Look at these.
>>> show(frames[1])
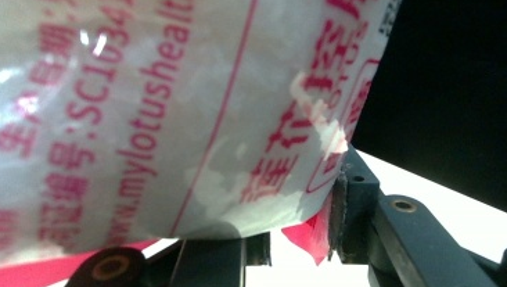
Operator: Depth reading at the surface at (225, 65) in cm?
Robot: 4.5 cm
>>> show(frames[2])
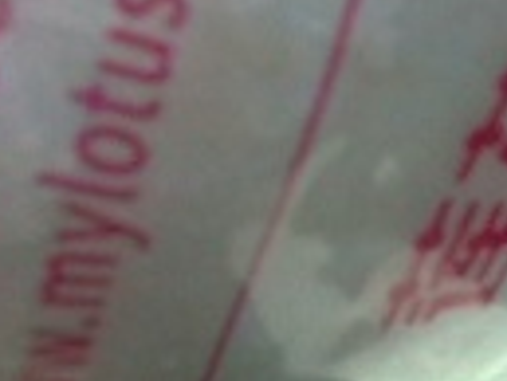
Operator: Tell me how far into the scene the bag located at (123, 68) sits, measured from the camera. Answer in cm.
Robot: 4.7 cm
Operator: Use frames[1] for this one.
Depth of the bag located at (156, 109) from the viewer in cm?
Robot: 4.6 cm
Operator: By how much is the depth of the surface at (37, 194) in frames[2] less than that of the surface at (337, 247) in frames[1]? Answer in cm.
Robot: 2.9 cm
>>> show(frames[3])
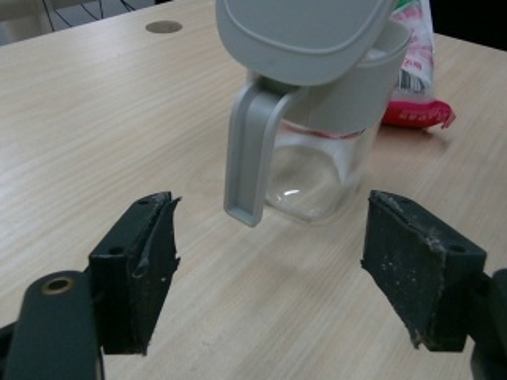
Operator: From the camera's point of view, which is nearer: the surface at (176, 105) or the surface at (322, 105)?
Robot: The surface at (322, 105)
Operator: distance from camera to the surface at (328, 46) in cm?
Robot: 12.7 cm
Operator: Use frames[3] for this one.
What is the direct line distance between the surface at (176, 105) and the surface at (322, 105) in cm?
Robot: 18.9 cm
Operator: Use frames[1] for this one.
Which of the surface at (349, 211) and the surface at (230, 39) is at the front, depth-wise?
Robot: The surface at (230, 39)
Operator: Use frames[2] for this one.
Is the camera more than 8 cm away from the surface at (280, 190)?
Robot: No
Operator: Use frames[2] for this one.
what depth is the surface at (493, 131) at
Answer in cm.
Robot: 5.2 cm
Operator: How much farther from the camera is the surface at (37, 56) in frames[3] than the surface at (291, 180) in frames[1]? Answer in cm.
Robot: 31.5 cm
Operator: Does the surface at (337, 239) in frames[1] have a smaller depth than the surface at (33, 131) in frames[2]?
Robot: No
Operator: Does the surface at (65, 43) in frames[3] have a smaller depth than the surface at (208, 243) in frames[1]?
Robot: No
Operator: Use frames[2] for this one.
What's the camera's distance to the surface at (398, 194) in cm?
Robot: 5.4 cm
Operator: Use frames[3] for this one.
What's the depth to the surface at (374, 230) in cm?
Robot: 10.0 cm
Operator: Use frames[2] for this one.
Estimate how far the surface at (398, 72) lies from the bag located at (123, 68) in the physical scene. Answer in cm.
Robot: 1.5 cm
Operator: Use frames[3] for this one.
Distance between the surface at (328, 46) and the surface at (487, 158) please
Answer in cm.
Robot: 22.2 cm
